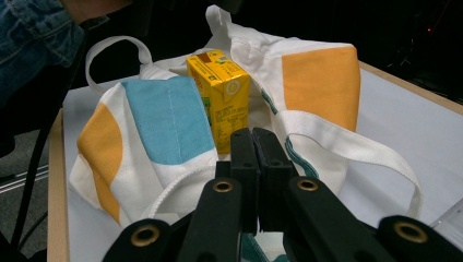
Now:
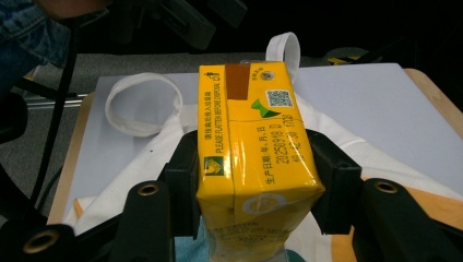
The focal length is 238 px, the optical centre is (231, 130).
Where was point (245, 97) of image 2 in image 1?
moved
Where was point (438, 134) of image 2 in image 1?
hidden
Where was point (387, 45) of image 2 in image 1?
hidden
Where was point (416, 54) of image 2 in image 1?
hidden
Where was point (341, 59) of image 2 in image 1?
hidden
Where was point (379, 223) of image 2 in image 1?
on the gripper
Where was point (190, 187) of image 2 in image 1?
on the gripper
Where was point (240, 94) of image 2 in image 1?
moved
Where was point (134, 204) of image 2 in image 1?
on the gripper
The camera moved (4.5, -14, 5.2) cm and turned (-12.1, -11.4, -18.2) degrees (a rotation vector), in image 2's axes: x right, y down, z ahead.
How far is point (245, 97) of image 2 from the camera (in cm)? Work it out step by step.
In image 1: it moved, so can't triangulate
Depth ≈ 8.8 cm
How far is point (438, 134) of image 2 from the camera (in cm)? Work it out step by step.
In image 1: hidden, so can't triangulate
Depth ≈ 33.1 cm
